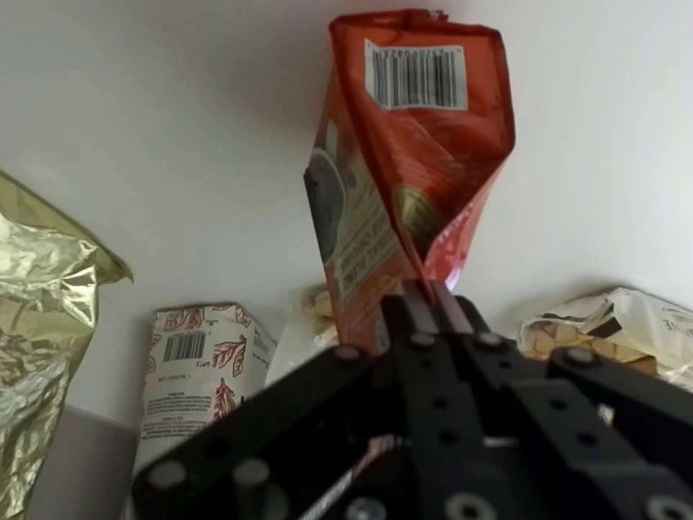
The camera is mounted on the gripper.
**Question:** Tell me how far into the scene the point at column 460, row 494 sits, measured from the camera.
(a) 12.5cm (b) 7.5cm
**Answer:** b

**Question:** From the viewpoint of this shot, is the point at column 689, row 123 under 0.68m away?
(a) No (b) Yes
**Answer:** b

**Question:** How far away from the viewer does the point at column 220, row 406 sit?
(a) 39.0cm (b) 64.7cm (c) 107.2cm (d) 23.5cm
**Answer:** a

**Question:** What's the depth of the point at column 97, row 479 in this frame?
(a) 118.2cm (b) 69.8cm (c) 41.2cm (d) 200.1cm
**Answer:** c

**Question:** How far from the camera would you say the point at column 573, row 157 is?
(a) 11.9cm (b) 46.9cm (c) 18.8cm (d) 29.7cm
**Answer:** d

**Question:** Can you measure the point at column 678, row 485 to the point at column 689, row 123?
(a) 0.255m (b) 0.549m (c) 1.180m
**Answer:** a

